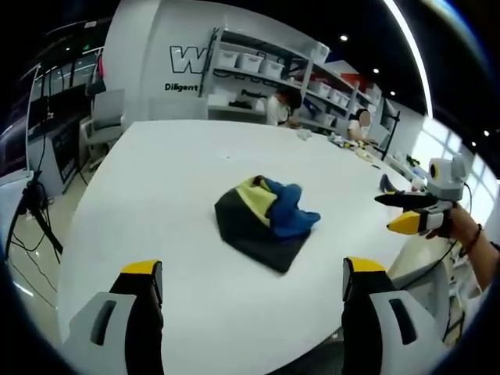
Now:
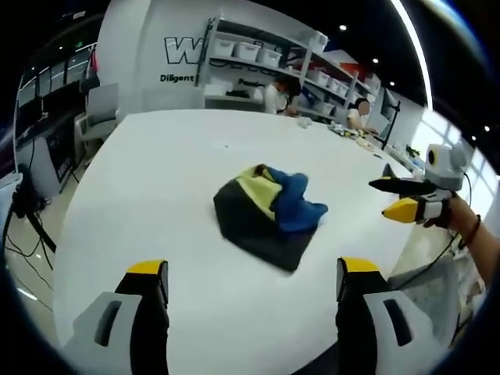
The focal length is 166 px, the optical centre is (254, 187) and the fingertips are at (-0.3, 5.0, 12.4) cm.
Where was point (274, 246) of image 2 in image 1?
[269, 250]
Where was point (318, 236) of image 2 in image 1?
[310, 241]
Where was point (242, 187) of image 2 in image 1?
[241, 195]
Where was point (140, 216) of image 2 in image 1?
[145, 219]
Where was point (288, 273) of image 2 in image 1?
[280, 274]
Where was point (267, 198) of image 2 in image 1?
[263, 206]
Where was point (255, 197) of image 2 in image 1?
[252, 205]
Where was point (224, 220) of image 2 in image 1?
[224, 226]
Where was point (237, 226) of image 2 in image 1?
[236, 231]
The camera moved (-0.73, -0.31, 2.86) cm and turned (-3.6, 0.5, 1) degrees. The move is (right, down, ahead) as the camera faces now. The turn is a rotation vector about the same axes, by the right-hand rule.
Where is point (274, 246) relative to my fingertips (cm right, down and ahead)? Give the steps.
Match in image 1: (269, 250)
Lens distortion: small
Corrected for the turn = (269, 250) rotated by (3.6, -0.5, -1) degrees = (268, 238)
Parallax in y = 238 − 246 = -8 px, too small to triangulate
Estimated depth ≈ 25.6 cm
Right of the camera ≈ 3.3 cm
Down from the camera ≈ 9.7 cm
From the fingertips = (right, down, depth) − fingertips = (3.3, 9.7, 25.6) − (-0.3, 5.0, 12.4) = (3.6, 4.7, 13.2) cm
Is that point where the fingertips would close? no
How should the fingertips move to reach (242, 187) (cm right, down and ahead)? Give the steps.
Match in image 1: (241, 195)
Lens distortion: small
Corrected for the turn = (241, 195) rotated by (3.6, -0.5, -1) degrees = (240, 185)
Parallax in x = 240 − 242 = -2 px, too small to triangulate
Estimated depth ≈ 29.8 cm
Right of the camera = (x − centre x) × depth ÷ focal length = (242 − 254) × 29.8 ÷ 166 = -2.2 cm
Down from the camera = (y − centre y) × depth ÷ focal length = (187 − 187) × 29.8 ÷ 166 = 0.0 cm
From the fingertips = (right, down, depth) − fingertips = (-2.2, 0.0, 29.8) − (-0.3, 5.0, 12.4) = (-1.9, -5.0, 17.4) cm
Is that point where the fingertips would close? no
